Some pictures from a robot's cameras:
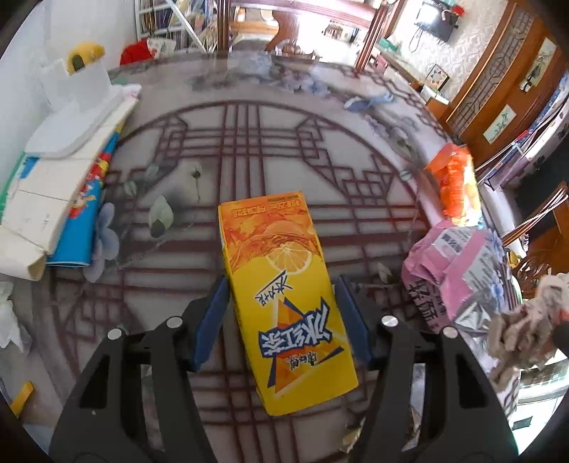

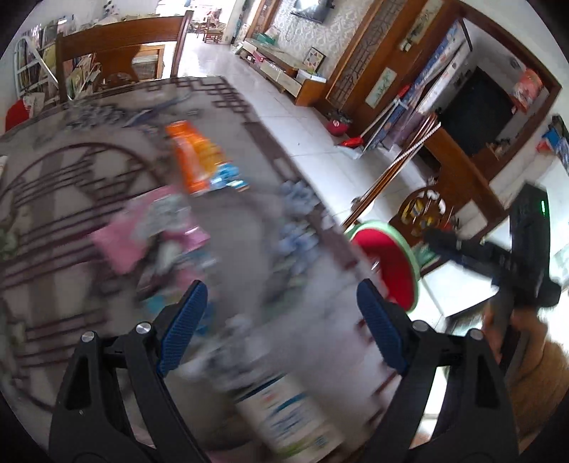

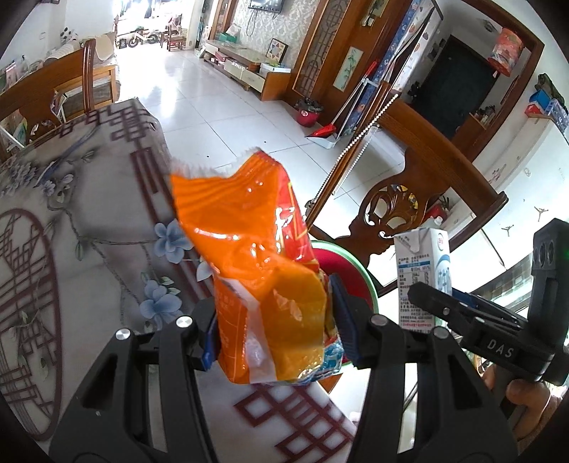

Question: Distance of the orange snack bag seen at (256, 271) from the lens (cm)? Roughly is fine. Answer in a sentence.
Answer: The depth is 8 centimetres.

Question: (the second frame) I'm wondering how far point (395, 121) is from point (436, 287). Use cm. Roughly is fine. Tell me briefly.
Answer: 184 centimetres or so.

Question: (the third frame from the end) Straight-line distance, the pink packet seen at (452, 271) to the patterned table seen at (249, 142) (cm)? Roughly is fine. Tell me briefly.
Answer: About 24 centimetres, straight-line.

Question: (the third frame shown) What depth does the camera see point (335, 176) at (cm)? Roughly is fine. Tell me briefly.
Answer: Roughly 55 centimetres from the viewpoint.

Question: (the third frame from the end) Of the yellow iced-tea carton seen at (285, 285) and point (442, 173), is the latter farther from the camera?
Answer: Yes.

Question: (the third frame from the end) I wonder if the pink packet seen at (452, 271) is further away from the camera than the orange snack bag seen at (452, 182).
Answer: No.

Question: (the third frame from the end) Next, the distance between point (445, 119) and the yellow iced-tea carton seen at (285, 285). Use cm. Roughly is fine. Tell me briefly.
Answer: Around 283 centimetres, point to point.

